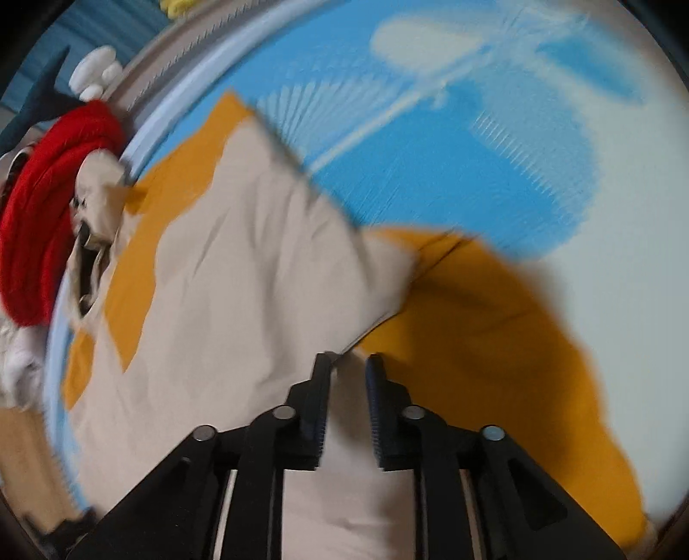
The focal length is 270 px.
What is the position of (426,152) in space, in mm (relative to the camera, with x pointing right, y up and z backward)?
(54, 91, -151)

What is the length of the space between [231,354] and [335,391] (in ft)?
0.199

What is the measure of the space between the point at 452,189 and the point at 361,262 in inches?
3.05

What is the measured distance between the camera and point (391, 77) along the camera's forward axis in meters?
0.176

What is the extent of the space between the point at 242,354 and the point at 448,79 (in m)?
0.258

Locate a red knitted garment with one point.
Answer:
(47,206)

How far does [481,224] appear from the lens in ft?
0.436

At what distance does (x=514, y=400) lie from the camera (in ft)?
0.335

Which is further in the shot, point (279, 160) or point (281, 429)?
point (279, 160)

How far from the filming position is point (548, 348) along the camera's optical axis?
10.3 cm

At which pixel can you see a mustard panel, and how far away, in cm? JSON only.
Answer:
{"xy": [495, 322], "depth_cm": 11.2}

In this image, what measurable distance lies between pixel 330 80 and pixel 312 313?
8.91 inches

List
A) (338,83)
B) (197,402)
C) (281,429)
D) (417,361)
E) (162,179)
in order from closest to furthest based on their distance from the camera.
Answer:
(281,429) < (417,361) < (197,402) < (338,83) < (162,179)

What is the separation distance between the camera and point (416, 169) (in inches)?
5.96

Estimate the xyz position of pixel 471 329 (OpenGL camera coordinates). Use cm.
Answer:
(5.9, -1.7, -11.3)

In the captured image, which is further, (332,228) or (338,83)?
(338,83)

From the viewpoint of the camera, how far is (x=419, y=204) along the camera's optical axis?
14.6cm

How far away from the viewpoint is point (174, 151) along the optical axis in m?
0.234

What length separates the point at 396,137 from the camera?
0.160 meters
